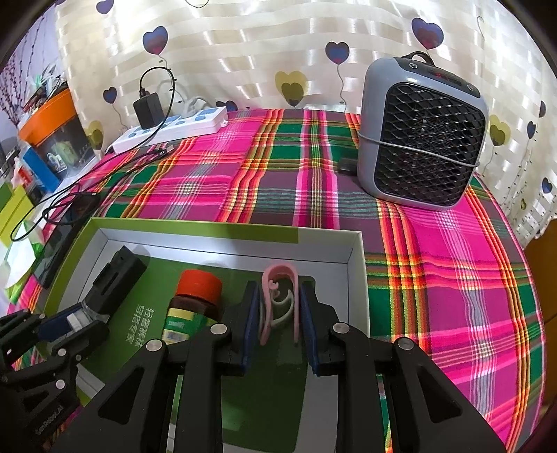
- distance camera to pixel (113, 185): 249 mm
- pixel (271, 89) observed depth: 336 mm
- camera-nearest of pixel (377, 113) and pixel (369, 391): Pixel (369, 391)
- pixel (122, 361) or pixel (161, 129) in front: Pixel (122, 361)
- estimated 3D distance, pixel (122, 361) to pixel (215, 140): 300 mm
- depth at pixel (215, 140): 292 mm
